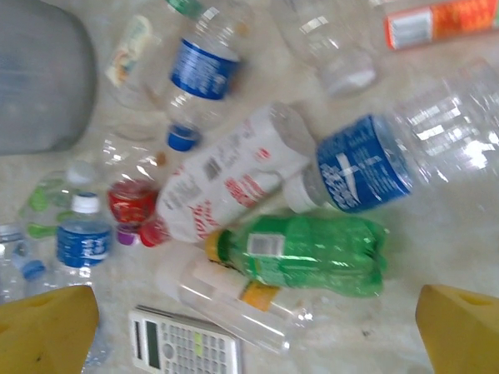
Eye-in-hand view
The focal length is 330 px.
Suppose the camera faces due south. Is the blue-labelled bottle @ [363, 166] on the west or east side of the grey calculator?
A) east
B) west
B
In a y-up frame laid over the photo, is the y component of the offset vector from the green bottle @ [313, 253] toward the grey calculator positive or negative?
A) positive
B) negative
B
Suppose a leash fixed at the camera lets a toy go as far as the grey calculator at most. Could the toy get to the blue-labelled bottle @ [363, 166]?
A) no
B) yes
B
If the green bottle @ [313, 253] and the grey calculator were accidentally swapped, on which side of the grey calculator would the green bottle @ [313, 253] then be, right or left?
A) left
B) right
A
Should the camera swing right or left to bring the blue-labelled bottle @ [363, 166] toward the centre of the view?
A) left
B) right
B
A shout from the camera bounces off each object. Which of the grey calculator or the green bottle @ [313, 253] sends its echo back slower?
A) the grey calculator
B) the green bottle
A
